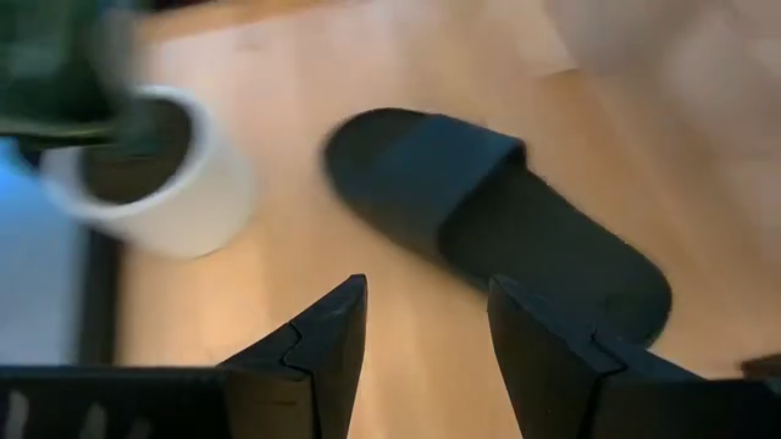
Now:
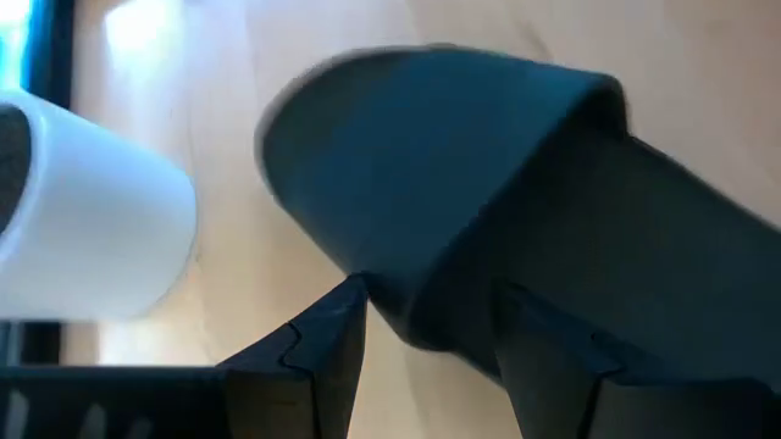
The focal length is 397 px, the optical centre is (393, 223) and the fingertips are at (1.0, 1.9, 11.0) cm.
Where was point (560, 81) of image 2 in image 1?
[498, 140]
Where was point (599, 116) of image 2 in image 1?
[515, 158]
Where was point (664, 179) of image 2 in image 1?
[545, 195]
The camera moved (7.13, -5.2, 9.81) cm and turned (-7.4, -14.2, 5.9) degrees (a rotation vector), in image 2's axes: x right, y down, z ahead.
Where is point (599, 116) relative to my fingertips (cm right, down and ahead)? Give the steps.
Match in image 1: (515, 158)
Lens distortion: small
Corrected for the turn = (515, 158) rotated by (7.4, 14.2, -5.9) degrees = (629, 73)
Shift in y = 73 - 116 = -43 px
Pixels from centre = 73 - 223 = -150 px
Depth = (focal length · move down - pixels from centre · move ahead) / shift = (397 · (-5.2) - (-150) · 9.81) / (-43) = (-2064.4 - (-1471.5)) / (-43) = -592.9 / (-43) = 13.8 cm
Right of the camera = (x - centre x) · depth / focal length = (599 - 393) · 13.8 / 397 = 7.2 cm
Down from the camera = (y - centre y) · depth / focal length = (116 - 223) · 13.8 / 397 = -3.7 cm
Offset = (right, down, depth) - fingertips = (7.2, -3.7, 13.8) - (1.0, 1.9, 11.0) = (6.2, -5.6, 2.8) cm
Is that point where the fingertips would close? no
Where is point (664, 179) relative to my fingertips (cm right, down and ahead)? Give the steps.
Match in image 1: (545, 195)
Lens distortion: small
Corrected for the turn = (545, 195) rotated by (7.4, 14.2, -5.9) degrees = (670, 111)
Shift in y = 111 - 179 = -68 px
Pixels from centre = 111 - 223 = -112 px
Depth = (focal length · move down - pixels from centre · move ahead) / shift = (397 · (-5.2) - (-112) · 9.81) / (-68) = (-2064.4 - (-1098.72)) / (-68) = -965.68 / (-68) = 14.2 cm
Right of the camera = (x - centre x) · depth / focal length = (664 - 393) · 14.2 / 397 = 9.7 cm
Down from the camera = (y - centre y) · depth / focal length = (179 - 223) · 14.2 / 397 = -1.6 cm
Offset = (right, down, depth) - fingertips = (9.7, -1.6, 14.2) - (1.0, 1.9, 11.0) = (8.7, -3.5, 3.2) cm
Is that point where the fingertips would close? no
